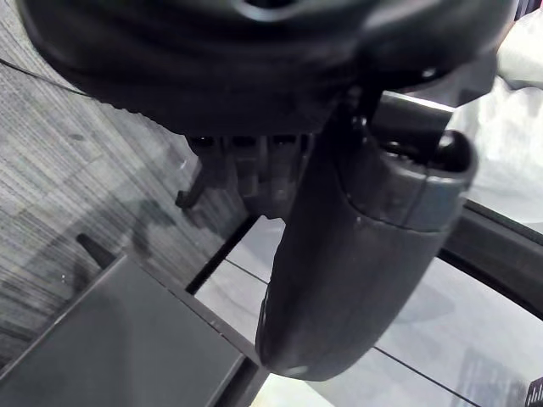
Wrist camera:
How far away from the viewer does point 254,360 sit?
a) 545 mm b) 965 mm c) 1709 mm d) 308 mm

d

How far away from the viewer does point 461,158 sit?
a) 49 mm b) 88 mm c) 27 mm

a

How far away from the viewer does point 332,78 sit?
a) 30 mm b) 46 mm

b

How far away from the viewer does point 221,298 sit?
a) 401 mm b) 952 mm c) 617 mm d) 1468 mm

b

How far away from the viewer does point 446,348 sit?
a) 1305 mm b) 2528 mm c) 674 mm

c

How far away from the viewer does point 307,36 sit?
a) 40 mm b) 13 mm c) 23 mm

a

